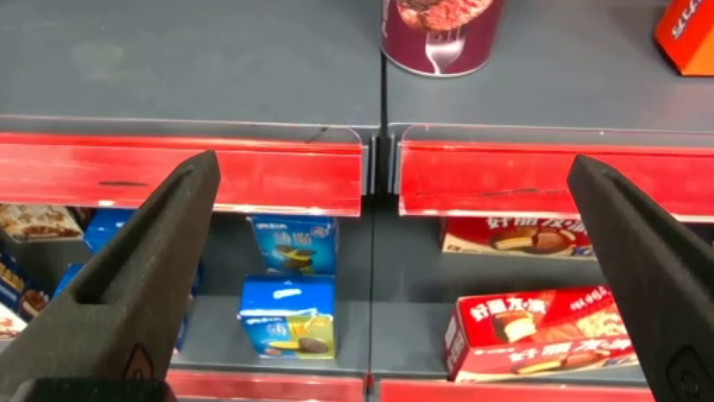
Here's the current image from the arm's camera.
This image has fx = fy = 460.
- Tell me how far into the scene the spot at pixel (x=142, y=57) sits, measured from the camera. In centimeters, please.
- 26.9 centimeters.
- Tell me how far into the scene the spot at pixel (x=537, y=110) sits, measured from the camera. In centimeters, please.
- 23.5 centimeters.
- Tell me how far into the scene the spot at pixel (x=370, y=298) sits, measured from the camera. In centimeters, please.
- 58.2 centimeters.
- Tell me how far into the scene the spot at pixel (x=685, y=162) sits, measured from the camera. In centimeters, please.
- 22.5 centimeters.
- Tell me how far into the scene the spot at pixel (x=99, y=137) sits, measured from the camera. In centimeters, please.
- 23.9 centimeters.
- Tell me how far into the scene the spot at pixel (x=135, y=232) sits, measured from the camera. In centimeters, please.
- 9.1 centimeters.
